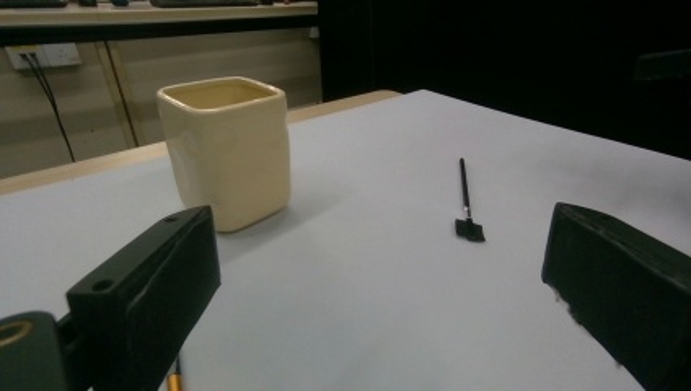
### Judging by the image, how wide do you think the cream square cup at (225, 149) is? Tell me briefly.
9.9 centimeters, roughly.

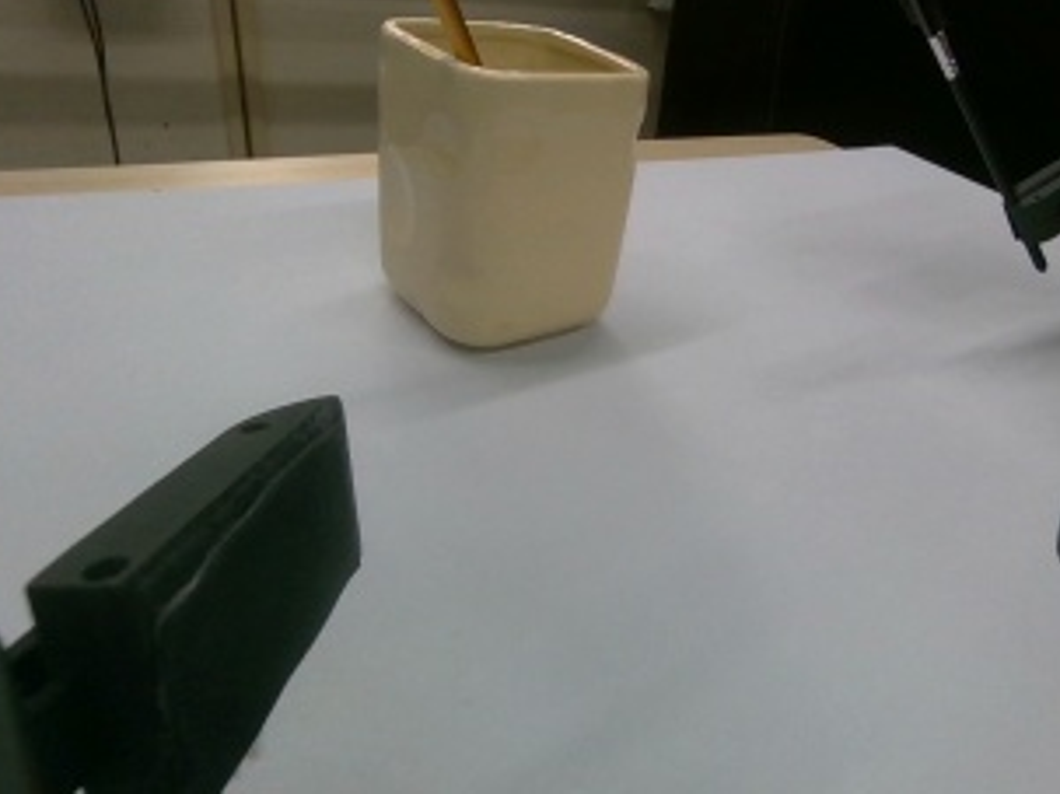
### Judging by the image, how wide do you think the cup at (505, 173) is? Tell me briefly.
9.7 centimeters, roughly.

